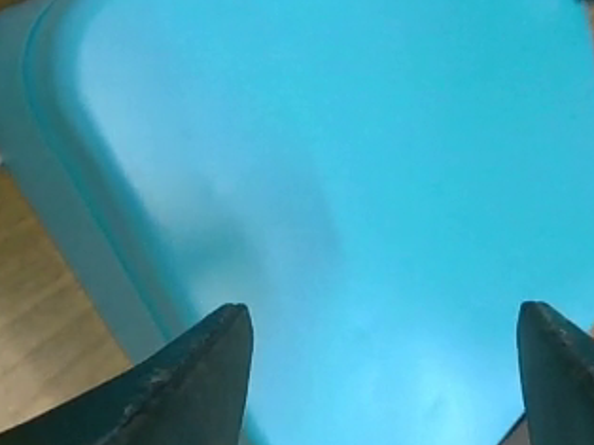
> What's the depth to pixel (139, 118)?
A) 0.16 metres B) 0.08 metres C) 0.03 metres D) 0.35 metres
A
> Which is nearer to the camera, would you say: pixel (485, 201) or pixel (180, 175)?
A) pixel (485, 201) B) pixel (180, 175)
B
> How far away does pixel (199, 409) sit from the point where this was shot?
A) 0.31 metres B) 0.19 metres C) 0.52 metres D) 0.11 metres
D
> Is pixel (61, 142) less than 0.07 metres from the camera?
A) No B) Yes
A
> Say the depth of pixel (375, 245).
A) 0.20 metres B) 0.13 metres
A
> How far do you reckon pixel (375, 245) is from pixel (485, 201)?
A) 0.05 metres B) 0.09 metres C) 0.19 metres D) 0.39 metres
A
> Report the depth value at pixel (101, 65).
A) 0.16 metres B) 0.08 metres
A
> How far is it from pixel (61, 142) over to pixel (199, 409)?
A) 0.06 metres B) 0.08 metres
B
